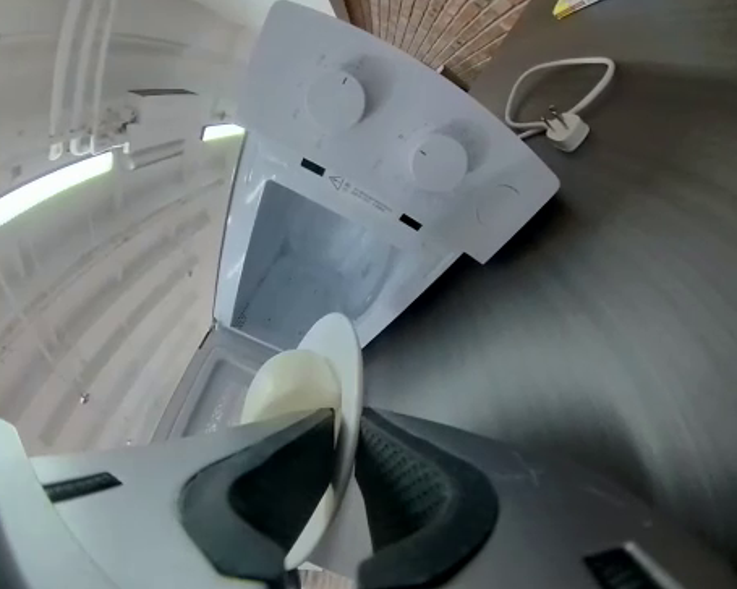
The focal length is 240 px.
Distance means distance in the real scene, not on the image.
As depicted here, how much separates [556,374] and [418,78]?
19.8 cm

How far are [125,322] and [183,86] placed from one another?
3681 mm

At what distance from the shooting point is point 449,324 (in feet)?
0.806

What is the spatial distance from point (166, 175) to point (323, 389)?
4169mm

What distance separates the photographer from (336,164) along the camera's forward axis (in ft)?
0.537

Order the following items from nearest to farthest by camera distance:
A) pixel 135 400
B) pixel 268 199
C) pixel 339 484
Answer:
pixel 339 484
pixel 268 199
pixel 135 400

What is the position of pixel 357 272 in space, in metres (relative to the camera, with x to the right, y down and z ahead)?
(-0.023, -0.044, 0.492)

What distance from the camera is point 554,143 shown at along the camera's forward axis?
0.638 feet

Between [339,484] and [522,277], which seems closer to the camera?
[339,484]

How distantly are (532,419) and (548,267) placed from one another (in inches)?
4.27

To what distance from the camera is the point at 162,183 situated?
8.637 feet

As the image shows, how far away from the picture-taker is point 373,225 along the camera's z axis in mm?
232

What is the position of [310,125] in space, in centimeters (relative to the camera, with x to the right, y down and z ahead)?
(-3.8, -11.7, 14.5)

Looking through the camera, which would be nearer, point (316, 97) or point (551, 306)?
point (316, 97)

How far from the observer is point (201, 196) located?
3.835 meters

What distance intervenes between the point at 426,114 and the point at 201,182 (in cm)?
491.3

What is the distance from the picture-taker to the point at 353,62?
115 millimetres

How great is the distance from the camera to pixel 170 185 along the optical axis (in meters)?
2.830

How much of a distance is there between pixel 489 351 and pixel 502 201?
0.117 m

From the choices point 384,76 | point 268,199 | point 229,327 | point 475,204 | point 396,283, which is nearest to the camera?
point 384,76

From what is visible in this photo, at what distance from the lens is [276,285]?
0.488 meters

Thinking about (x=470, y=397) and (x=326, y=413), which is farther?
(x=470, y=397)

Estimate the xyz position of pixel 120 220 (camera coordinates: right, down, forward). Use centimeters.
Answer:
(-311.7, -93.3, 213.9)
